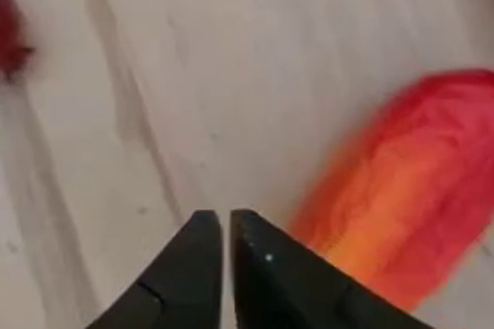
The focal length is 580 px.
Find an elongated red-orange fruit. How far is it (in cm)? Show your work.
Position in the image: (402, 201)
Edges: (363, 131), (490, 219)
Size in pixels = sqrt((490 - 363)^2 + (219 - 131)^2) = 155 px
Actual size: about 4.9 cm
Depth = focal length * actual size / size in pixels = 580 * 4.9 / 155 = 18.3 cm
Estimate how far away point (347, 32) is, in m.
0.242
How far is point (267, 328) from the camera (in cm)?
8.0
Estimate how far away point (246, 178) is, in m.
0.247
